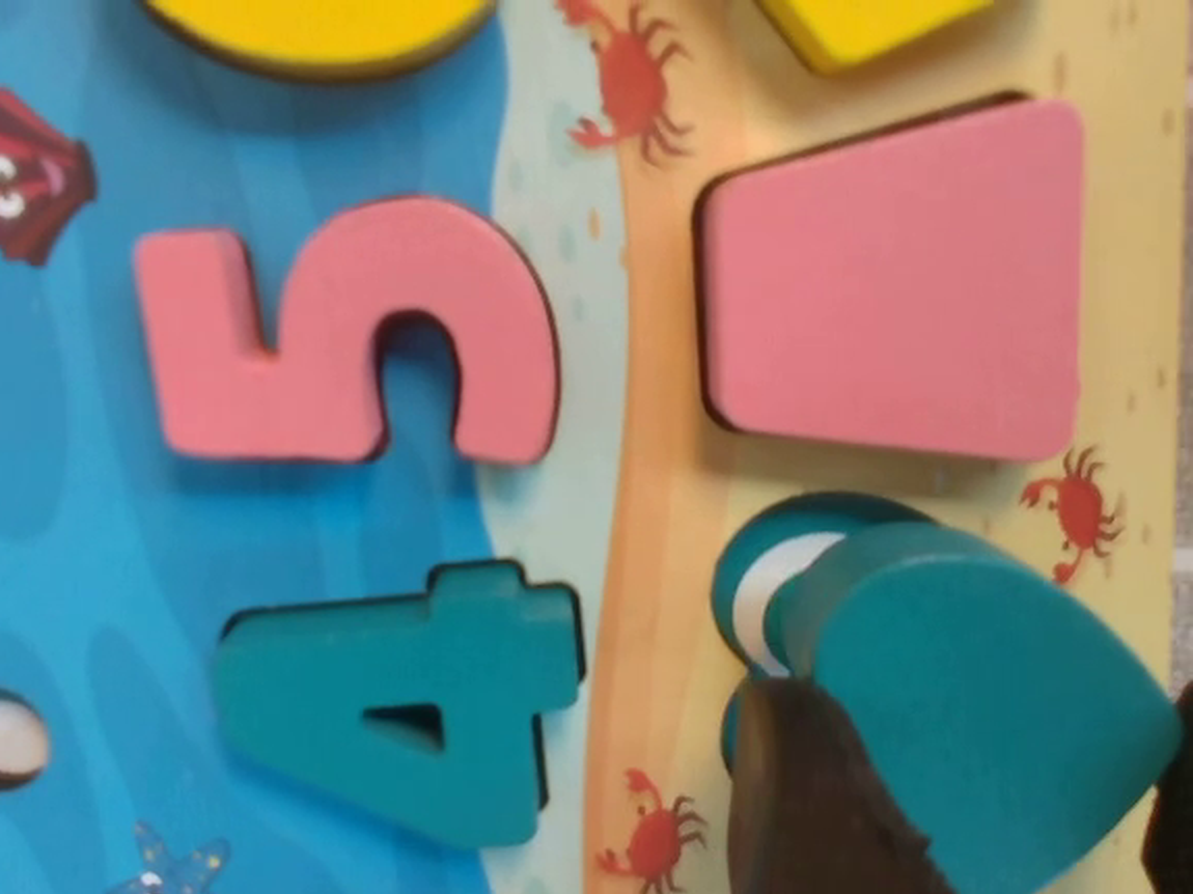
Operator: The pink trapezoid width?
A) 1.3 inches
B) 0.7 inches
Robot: A
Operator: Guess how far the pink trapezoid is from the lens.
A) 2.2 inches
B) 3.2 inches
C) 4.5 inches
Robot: C
